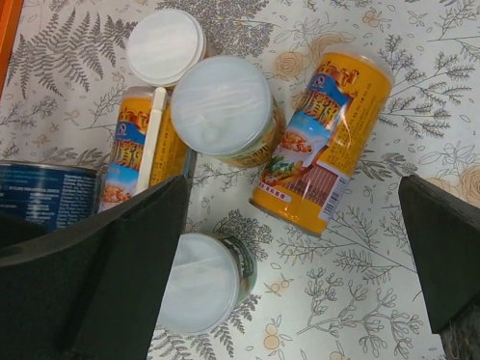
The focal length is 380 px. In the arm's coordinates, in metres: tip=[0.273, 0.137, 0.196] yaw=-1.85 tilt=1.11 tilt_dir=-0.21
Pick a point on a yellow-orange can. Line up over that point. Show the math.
Yellow-orange can: pixel (306, 177)
Where the gripper would land: (321, 203)
Offset right in the image ≈ -0.010 m
Offset up in the image ≈ 0.018 m
Image right, in the arm's axes = (cos(yaw), sin(yaw)) = (cos(-1.85), sin(-1.85)) = (-0.276, -0.961)
Image up, in the arm's axes = (-sin(yaw), cos(yaw)) = (0.961, -0.276)
Move = offset right × image right + offset up × image up = -0.010 × (-0.276, -0.961) + 0.018 × (0.961, -0.276) = (0.020, 0.005) m
Target = tip + move = (0.273, 0.137) + (0.020, 0.005) = (0.293, 0.142) m
Distance to move = √(0.020² + 0.005²) = 0.021 m
Lined up before moving (within 0.02 m)? 0.021 ≥ 0.02, so no
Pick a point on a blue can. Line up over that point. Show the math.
Blue can: pixel (53, 196)
Where the gripper would land: (321, 203)
Offset right in the image ≈ -0.206 m
Offset up in the image ≈ 0.005 m
Image right, in the arm's axes = (cos(yaw), sin(yaw)) = (cos(-1.85), sin(-1.85)) = (-0.276, -0.961)
Image up, in the arm's axes = (-sin(yaw), cos(yaw)) = (0.961, -0.276)
Move = offset right × image right + offset up × image up = -0.206 × (-0.276, -0.961) + 0.005 × (0.961, -0.276) = (0.062, 0.197) m
Target = tip + move = (0.273, 0.137) + (0.062, 0.197) = (0.335, 0.334) m
Distance to move = √(0.062² + 0.197²) = 0.207 m
Lined up before moving (within 0.02 m)? 0.207 ≥ 0.02, so no
